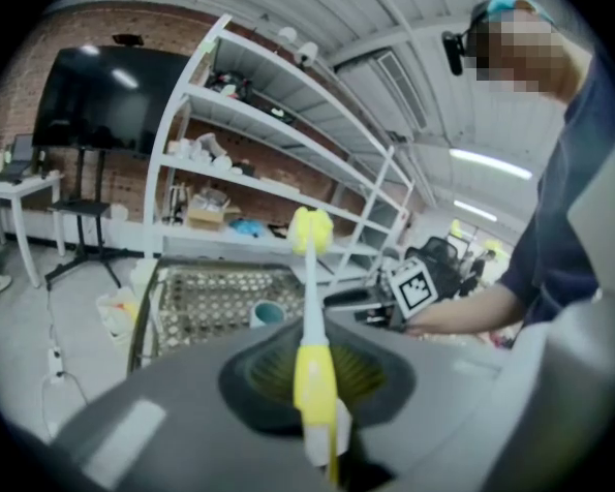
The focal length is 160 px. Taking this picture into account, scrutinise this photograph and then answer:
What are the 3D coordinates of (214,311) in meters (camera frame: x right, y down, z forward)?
(-0.287, 0.204, 0.422)

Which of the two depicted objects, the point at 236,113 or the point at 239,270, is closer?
the point at 239,270

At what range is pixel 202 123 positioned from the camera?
984 millimetres

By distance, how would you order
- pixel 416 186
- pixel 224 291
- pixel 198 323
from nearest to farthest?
pixel 198 323 → pixel 224 291 → pixel 416 186

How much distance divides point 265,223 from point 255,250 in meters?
0.430

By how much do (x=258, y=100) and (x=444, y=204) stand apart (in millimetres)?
6060

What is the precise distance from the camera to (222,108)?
0.684 m

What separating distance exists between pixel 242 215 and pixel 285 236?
2.078ft

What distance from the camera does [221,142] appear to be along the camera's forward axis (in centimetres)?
116.5

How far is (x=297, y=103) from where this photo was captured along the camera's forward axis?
114.7 cm

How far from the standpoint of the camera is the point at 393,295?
22.6cm

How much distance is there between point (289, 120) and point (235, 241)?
3.060ft

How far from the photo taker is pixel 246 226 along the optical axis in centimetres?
115.2

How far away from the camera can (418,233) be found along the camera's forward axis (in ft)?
15.032

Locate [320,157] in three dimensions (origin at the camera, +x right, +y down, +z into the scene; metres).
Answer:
(0.125, -0.832, 1.334)

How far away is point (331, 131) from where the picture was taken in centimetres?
153.5

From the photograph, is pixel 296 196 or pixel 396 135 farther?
pixel 396 135

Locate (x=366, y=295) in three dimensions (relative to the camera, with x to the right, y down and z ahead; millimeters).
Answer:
(121, 102, 301)

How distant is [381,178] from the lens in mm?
1675

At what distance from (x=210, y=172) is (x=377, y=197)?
237.6cm

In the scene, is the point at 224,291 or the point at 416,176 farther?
the point at 416,176

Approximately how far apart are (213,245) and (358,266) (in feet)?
7.509

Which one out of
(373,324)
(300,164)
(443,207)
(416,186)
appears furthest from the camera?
(443,207)
